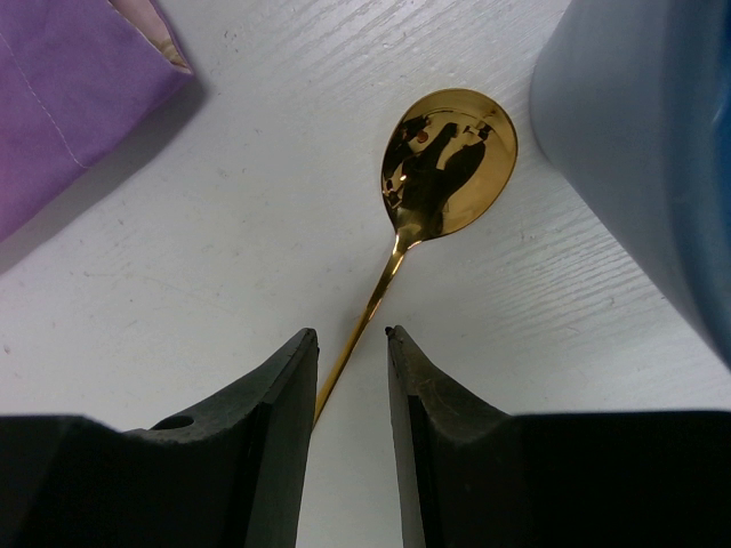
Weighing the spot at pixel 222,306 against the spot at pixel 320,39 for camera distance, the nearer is the spot at pixel 320,39.
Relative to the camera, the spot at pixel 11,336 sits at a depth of 208 millimeters.
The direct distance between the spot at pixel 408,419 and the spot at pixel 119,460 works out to 51 millimeters.
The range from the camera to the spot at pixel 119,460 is 39 millimeters.
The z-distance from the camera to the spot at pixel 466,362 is 181 millimeters.
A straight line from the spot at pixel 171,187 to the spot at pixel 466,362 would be 135 millimeters long.
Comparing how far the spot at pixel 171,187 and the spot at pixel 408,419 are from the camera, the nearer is the spot at pixel 408,419.
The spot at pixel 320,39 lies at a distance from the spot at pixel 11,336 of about 193 millimeters.
